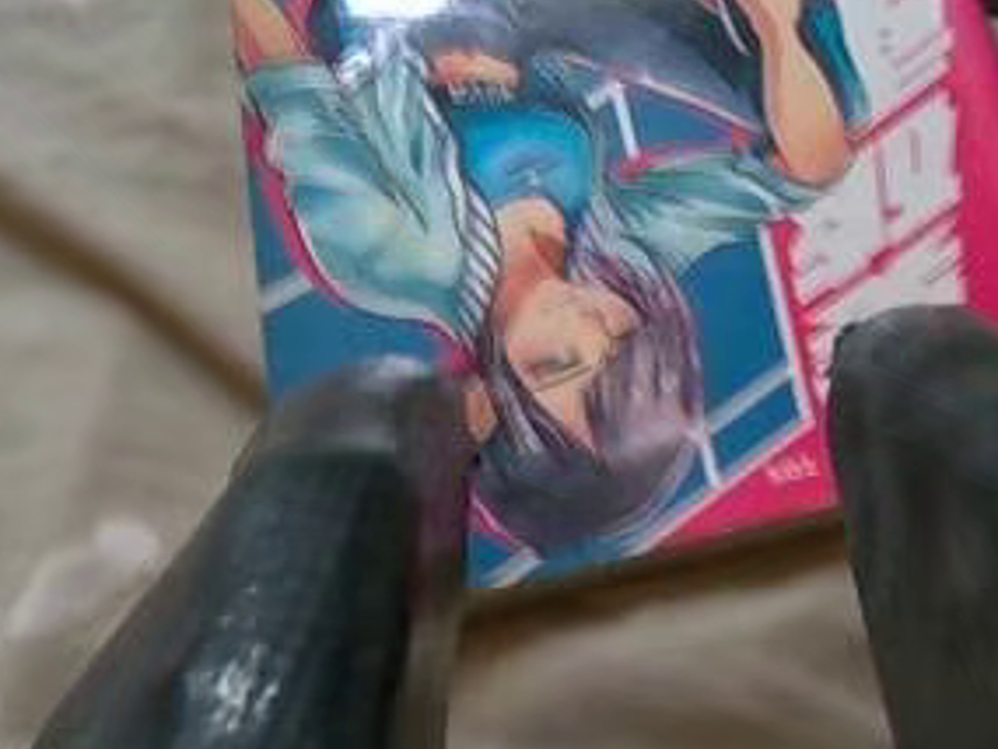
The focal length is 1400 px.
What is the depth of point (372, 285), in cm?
27.9
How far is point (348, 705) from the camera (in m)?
0.06
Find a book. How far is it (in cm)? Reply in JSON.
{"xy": [621, 211], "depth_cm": 27.3}
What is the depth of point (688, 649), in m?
0.24
